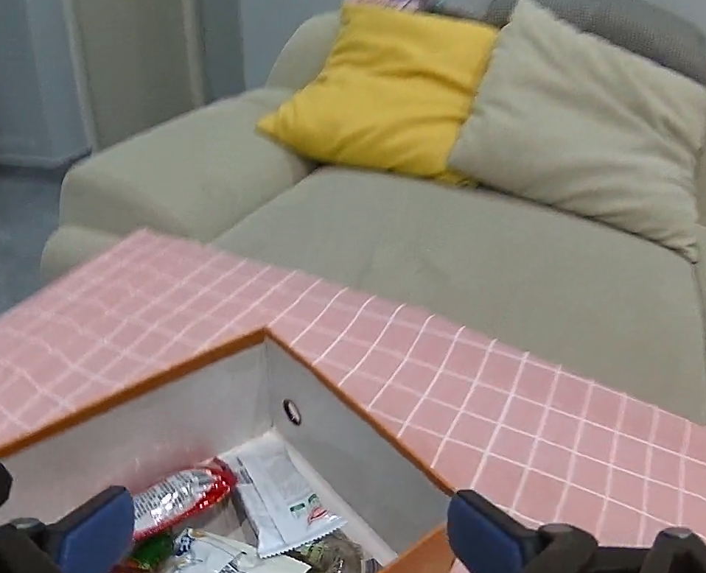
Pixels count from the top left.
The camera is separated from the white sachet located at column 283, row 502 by 0.38 meters.
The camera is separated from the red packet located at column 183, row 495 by 0.35 meters.
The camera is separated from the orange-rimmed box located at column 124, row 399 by 0.36 meters.
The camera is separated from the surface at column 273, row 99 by 1.17 meters.
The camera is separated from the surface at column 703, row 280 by 0.75 meters.
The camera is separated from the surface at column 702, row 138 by 0.91 meters.
